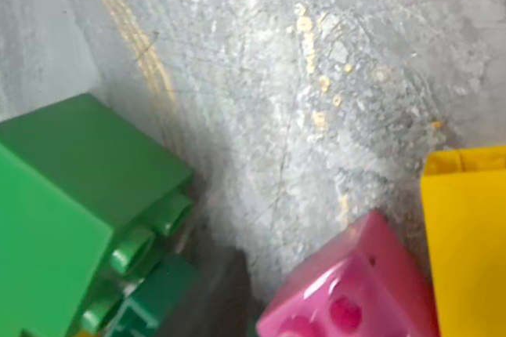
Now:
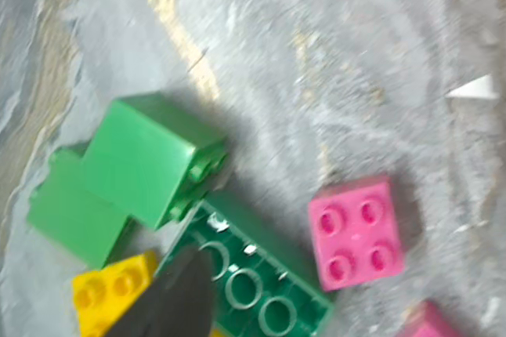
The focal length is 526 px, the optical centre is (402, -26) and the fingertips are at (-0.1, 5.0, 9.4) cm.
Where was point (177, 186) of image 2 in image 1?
[90, 281]
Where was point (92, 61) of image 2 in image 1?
out of view
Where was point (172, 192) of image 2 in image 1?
[83, 291]
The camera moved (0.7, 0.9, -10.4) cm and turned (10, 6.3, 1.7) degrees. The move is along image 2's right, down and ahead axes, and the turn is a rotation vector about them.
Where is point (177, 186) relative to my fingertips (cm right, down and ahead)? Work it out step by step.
Match in image 1: (90, 281)
Lens distortion: small
With the camera's turn undone = (90, 281) rotated by (-10, -6.3, -1.7) degrees = (-34, 467)
Parallax in y = 467 - 186 = 281 px
Pixels from centre = 467 - (-26) = 493 px
Depth = (focal length * move down - pixels from centre * move ahead) / parallax = (526 * 0.9 - 493 * (-10.4)) / 281 = (473.4 - (-5127.2)) / 281 = 5600.6 / 281 = 19.9 cm
Right of the camera ~ -8.5 cm
Down from the camera ~ 7.5 cm
Offset = (right, down, depth) - fingertips = (-8.5, 7.5, 19.9) - (-0.1, 5.0, 9.4) = (-8.4, 2.5, 10.5) cm
Between the fingers? no
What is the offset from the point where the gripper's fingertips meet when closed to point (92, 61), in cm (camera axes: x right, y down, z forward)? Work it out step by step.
Match in image 1: out of view, so can't triangulate
Depth by eye ~ 23.7 cm
Right of the camera ~ -13.9 cm
Down from the camera ~ 3.7 cm
Offset = (right, down, depth) - fingertips = (-13.9, 3.7, 23.7) - (-0.1, 5.0, 9.4) = (-13.8, -1.3, 14.3) cm
Between the fingers? no
